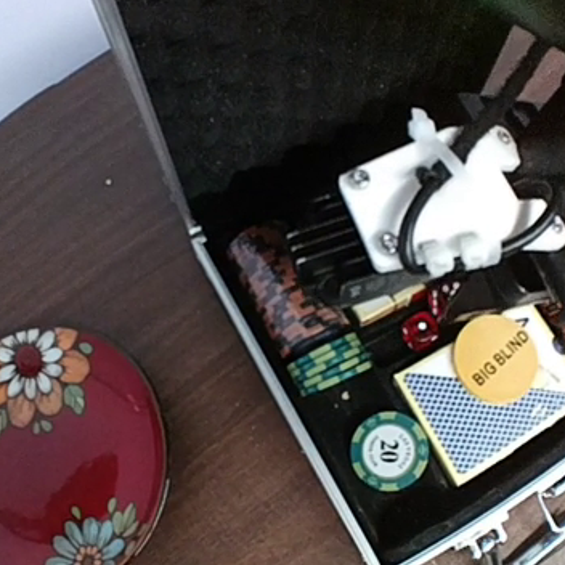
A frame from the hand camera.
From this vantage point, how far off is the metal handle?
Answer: Estimated at 235 millimeters.
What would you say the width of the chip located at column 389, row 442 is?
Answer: roughly 40 millimeters
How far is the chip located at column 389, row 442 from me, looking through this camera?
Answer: Estimated at 257 millimeters.
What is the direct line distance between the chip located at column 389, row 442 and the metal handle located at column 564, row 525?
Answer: About 108 millimeters.
